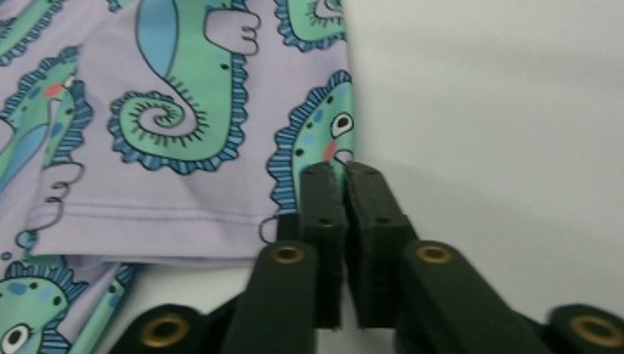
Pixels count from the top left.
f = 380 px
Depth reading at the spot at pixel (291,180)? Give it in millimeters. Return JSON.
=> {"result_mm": 108}
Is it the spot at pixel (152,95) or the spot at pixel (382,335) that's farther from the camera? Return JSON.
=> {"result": "spot at pixel (152,95)"}
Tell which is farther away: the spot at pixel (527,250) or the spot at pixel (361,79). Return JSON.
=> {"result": "spot at pixel (361,79)"}
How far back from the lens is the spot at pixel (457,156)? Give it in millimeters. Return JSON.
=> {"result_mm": 117}
